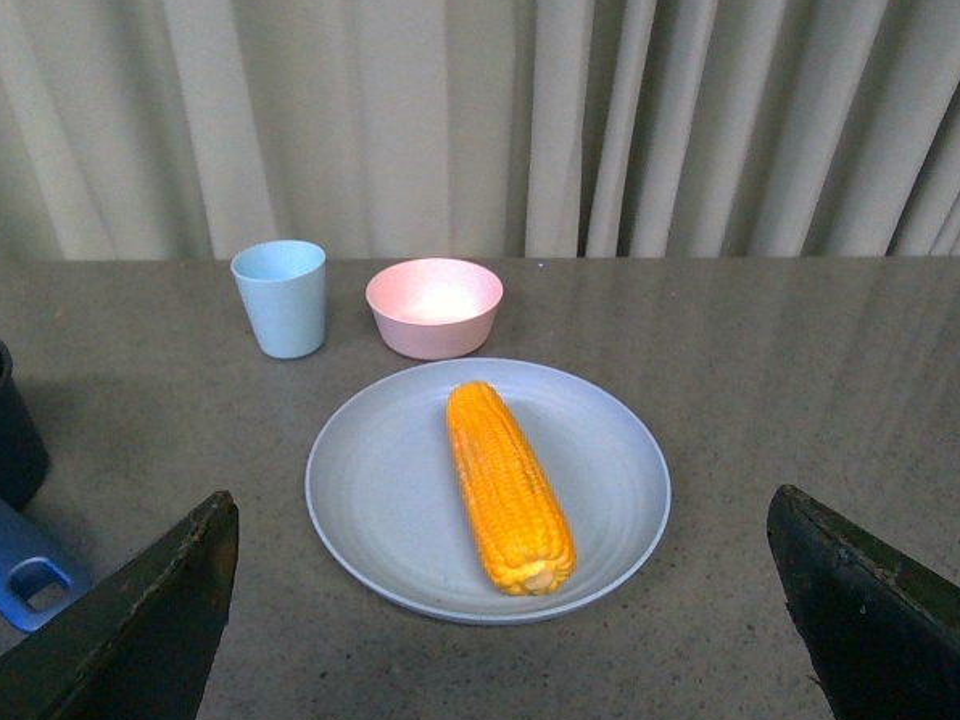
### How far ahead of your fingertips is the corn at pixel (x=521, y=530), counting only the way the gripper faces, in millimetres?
167

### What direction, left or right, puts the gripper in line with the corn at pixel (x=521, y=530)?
right

